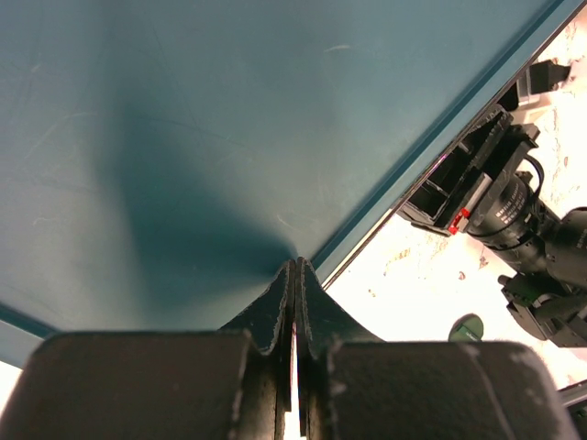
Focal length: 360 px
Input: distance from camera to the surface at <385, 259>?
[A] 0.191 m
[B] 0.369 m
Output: B
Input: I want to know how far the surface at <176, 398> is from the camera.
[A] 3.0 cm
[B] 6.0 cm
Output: A
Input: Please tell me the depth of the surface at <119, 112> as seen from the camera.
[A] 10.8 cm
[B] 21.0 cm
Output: A
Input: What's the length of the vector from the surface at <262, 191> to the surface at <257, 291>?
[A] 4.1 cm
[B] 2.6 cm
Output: A
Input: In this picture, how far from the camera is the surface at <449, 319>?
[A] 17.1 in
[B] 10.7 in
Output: A
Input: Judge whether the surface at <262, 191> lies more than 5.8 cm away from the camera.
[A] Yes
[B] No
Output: A
